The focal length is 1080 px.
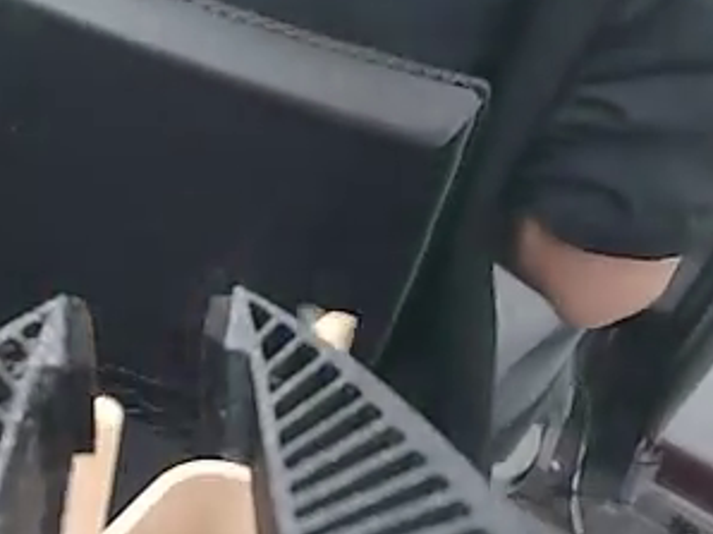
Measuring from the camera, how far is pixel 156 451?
41.9 centimetres

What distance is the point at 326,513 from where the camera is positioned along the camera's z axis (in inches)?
3.92

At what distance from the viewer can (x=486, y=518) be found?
99mm

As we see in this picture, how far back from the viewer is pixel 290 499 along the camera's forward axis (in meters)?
0.102
